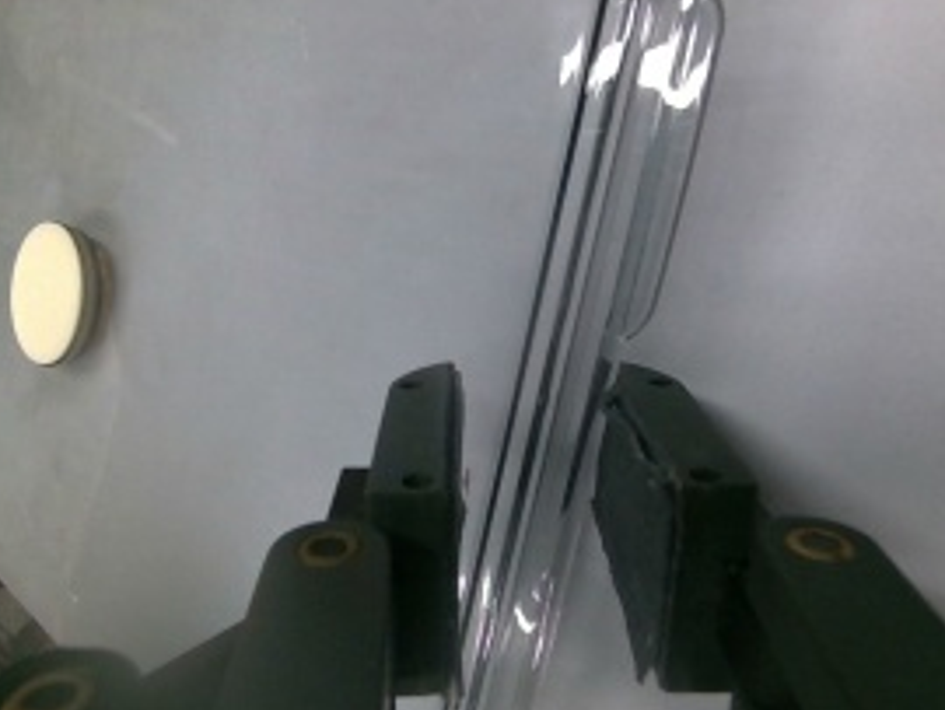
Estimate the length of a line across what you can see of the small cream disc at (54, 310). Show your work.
Physical size ≈ 3.4 cm
Edges: (54, 225), (54, 361)
Size in pixels = 361 − 225 = 136 px
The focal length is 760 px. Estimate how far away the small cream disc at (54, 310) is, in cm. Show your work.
Depth = focal length × physical size ÷ size in pixels = 760 × 3.4 ÷ 136 = 19.0 cm
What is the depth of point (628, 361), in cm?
9.4
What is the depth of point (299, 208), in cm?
13.3
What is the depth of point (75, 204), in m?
0.192
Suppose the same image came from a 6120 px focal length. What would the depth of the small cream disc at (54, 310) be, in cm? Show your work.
Depth = focal length × physical size ÷ size in pixels = 6120 × 3.4 ÷ 136 = 153.0 cm
